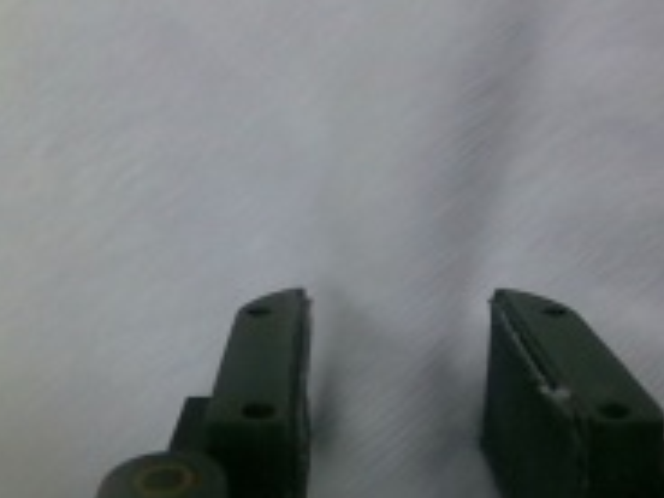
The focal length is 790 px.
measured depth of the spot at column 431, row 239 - 123 mm.
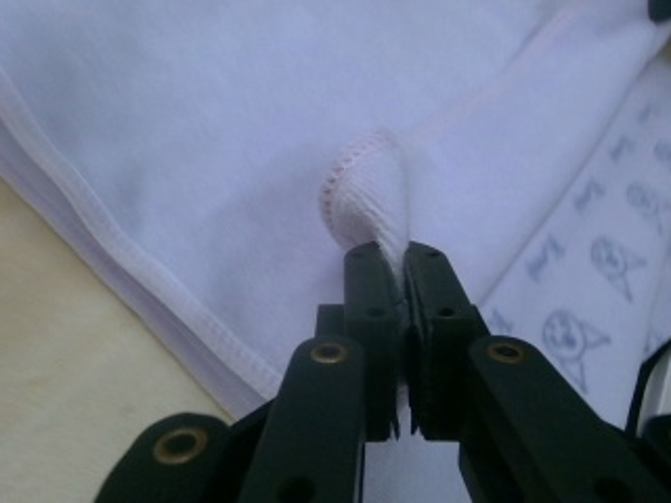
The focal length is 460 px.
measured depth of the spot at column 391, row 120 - 188 mm.
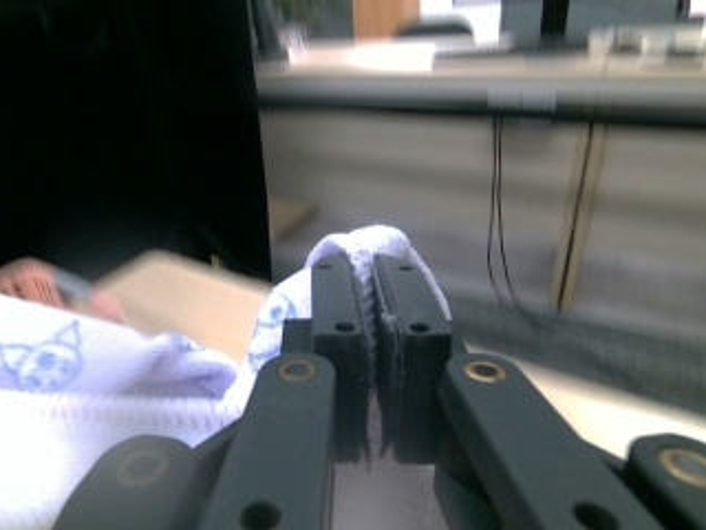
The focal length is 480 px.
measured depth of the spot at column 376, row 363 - 91 mm.
